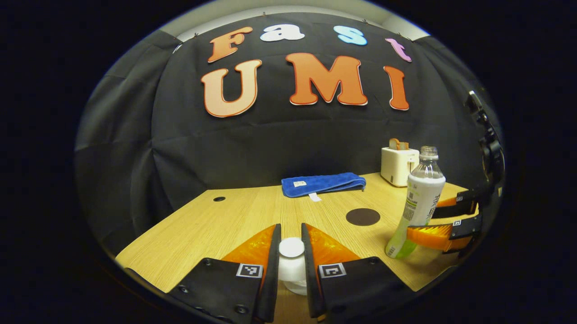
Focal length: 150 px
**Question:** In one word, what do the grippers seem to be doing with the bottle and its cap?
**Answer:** Uncapping

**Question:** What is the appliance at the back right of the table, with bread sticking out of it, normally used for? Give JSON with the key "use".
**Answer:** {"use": "toasting bread"}

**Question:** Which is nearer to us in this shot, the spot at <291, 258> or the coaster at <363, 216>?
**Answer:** The spot at <291, 258>

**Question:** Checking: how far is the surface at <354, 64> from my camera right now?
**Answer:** 48.0 cm

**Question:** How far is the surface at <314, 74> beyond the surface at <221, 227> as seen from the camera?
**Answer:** 18.2 cm

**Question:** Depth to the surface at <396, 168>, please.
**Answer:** 46.5 cm

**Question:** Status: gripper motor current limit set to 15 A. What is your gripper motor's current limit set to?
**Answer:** 15 A

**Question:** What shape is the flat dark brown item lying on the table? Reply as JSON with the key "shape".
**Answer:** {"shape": "round"}

